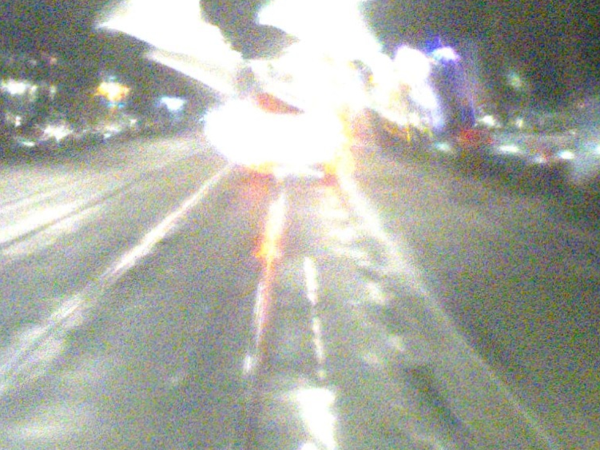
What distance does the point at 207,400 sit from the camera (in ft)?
46.0

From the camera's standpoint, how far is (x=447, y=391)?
47.9 ft

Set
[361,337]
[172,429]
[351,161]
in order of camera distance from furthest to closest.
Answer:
[351,161] → [361,337] → [172,429]

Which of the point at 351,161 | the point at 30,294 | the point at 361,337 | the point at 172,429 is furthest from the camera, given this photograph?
the point at 351,161

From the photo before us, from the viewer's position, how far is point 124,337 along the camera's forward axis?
17.5 meters

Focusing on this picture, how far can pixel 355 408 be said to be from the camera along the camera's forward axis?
13.7 metres

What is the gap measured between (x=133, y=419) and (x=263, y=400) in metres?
0.97

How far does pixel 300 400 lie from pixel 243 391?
0.36 metres

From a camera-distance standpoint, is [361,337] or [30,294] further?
[30,294]

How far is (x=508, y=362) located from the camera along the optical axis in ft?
53.1

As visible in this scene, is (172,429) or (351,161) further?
(351,161)

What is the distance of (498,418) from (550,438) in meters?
1.00

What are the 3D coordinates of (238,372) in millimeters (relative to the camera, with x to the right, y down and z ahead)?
(-348, 833, 15554)

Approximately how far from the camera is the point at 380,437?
1267cm

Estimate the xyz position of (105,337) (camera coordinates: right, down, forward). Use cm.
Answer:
(-124, 72, 1749)

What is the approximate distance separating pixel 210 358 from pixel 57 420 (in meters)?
2.75

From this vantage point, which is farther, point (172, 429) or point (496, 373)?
point (496, 373)

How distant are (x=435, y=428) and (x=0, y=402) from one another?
217cm

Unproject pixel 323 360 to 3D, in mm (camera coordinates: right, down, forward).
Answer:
(142, 797, 16301)

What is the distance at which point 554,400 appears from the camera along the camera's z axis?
14145 millimetres

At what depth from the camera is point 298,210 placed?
196ft

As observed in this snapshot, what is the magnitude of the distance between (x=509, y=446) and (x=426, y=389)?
8.07ft

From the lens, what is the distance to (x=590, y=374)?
51.7 feet
